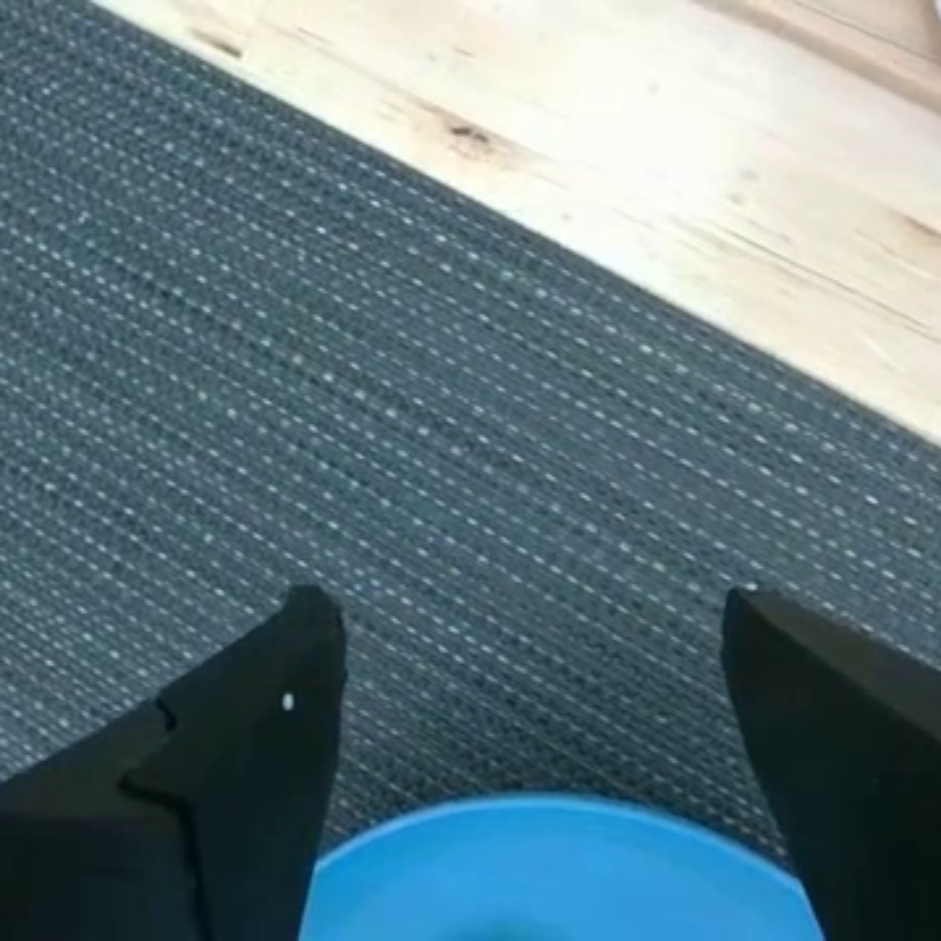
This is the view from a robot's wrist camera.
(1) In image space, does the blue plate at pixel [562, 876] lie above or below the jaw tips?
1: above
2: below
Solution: 2
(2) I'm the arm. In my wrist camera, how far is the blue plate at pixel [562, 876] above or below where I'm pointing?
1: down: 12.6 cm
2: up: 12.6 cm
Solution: 1
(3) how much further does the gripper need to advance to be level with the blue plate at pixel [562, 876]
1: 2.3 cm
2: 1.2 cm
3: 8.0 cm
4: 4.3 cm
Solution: 3
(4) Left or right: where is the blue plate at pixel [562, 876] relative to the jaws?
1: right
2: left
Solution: 1
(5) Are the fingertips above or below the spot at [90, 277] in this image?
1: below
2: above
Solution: 1
